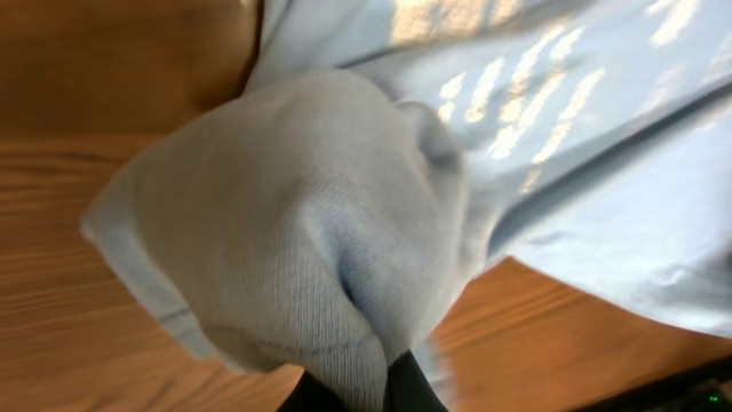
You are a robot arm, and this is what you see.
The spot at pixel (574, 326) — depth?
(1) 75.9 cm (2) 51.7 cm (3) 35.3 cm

(3)

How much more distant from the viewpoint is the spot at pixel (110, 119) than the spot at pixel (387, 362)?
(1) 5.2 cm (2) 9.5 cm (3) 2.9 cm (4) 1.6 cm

(2)

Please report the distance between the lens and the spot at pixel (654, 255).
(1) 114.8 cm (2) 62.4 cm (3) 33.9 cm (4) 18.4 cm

(3)

